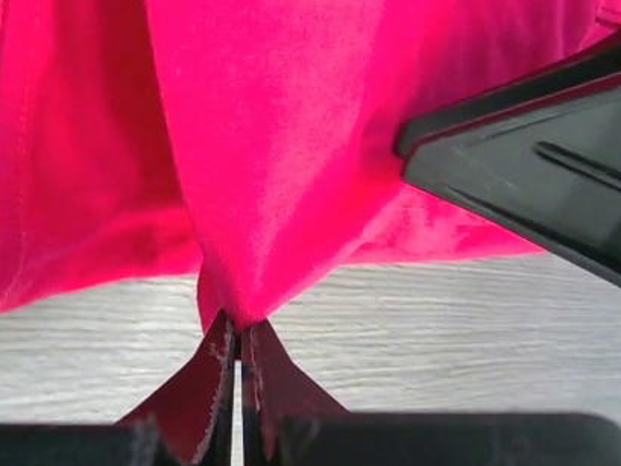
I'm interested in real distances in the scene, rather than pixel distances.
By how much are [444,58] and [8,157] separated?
14.7 centimetres

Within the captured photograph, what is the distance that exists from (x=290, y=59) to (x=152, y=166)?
0.150 ft

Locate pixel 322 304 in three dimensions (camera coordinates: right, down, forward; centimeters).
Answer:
(0.4, 2.7, 22.8)

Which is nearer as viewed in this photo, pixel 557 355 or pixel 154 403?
pixel 154 403

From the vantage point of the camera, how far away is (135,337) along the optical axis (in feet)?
0.598

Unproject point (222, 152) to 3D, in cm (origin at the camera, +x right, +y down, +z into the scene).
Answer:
(-2.1, -1.9, 14.2)

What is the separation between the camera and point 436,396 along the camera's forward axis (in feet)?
0.964

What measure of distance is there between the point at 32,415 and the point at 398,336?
6.00 inches

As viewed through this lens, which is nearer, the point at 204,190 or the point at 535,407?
the point at 204,190

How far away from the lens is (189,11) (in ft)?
0.446

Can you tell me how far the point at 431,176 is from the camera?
17.2 cm

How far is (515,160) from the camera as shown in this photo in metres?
0.168

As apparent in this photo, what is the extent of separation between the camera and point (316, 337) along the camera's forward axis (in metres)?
0.231

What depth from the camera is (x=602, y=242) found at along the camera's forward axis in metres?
0.173

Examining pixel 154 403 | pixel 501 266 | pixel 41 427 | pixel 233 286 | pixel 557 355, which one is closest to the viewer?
pixel 41 427

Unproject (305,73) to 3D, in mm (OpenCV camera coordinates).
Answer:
(-1, -42, 160)

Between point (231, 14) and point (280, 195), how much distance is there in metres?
0.045

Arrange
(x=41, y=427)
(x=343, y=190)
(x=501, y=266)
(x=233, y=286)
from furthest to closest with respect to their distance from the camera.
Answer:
(x=501, y=266) → (x=343, y=190) → (x=233, y=286) → (x=41, y=427)

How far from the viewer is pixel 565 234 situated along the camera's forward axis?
173 millimetres

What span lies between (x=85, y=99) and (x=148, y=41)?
22mm

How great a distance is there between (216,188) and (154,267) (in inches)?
1.65

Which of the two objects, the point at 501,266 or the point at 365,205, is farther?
the point at 501,266

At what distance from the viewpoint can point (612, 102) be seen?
0.160 meters
